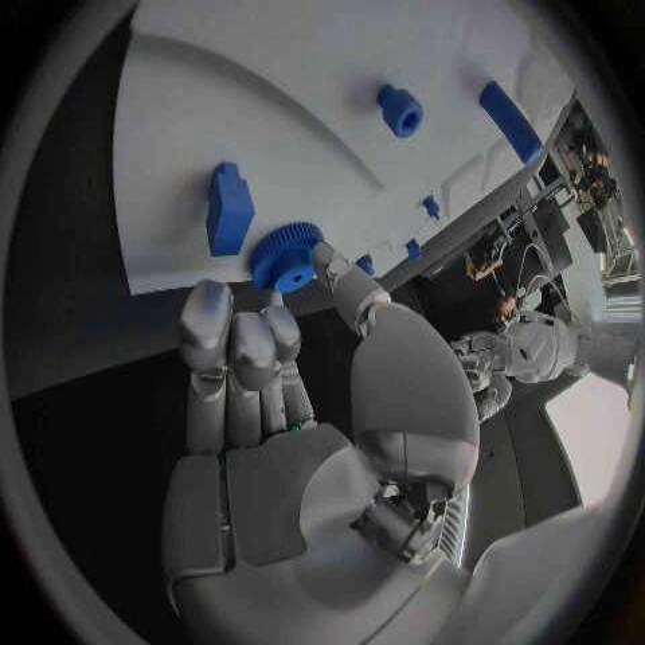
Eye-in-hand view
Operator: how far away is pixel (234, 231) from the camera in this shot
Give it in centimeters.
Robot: I'd estimate 5.9 cm.
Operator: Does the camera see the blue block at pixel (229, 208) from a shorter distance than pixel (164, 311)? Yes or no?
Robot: yes
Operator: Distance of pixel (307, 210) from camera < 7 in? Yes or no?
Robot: yes
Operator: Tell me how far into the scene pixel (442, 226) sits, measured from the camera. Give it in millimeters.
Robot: Estimated at 253 mm.
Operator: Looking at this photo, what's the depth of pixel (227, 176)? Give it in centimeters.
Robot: Approximately 5.5 cm.
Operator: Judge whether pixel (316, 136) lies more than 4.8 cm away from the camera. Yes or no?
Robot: yes
